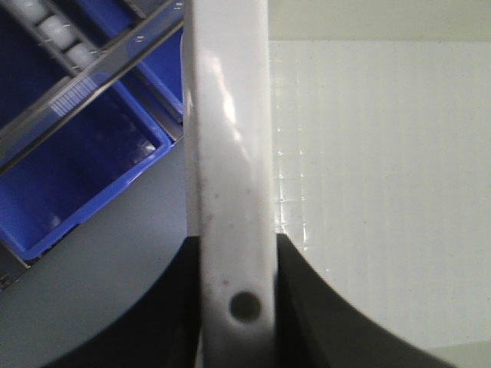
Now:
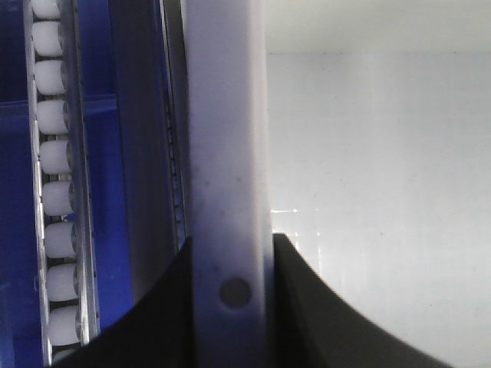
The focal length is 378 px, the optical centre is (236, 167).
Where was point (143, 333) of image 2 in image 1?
on the gripper
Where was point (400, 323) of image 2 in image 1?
[379, 303]
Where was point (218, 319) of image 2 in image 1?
moved
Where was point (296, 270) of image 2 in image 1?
on the gripper
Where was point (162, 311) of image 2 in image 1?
on the gripper
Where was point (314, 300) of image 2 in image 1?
on the gripper
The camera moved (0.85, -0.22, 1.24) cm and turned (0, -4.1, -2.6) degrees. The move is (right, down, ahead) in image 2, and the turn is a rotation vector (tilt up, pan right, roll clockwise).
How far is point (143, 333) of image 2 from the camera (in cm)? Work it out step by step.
Same point in image 1: it moves with the camera, so can't triangulate
Depth ≈ 6.9 cm
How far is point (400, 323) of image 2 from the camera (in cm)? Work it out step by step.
Same point in image 1: (379, 303)
Lens distortion: small
With the camera's turn undone = (379, 303) rotated by (0, 4.1, 2.6) degrees = (404, 314)
Parallax in y = 314 − 323 = -9 px, too small to triangulate
Depth ≈ 28.9 cm
